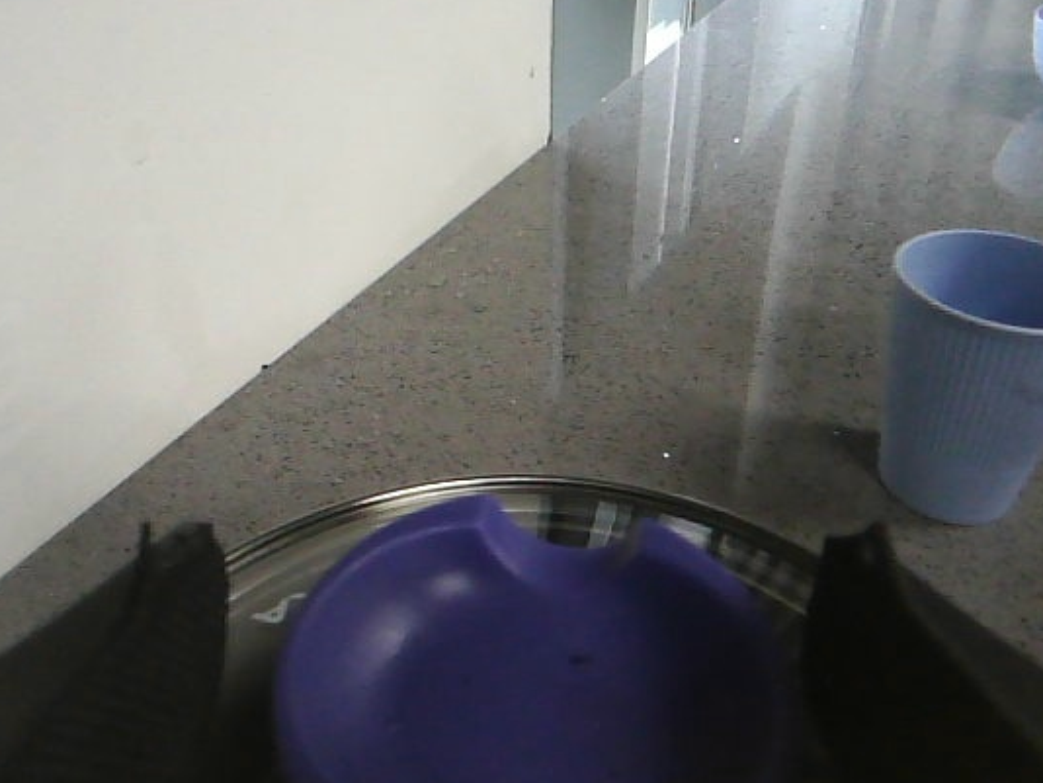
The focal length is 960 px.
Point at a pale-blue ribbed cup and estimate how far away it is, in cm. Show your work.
Position in the image: (979, 444)
Edges: (991, 520), (1013, 234)
Apparent size = √((1013 − 991)² + (520 − 234)²) = 287 px
Physical size ≈ 12.2 cm
Depth = focal length × physical size / apparent size = 960 × 12.2 / 287 = 40.8 cm
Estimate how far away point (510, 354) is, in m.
0.519
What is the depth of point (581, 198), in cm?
68.6
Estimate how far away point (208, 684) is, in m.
0.100
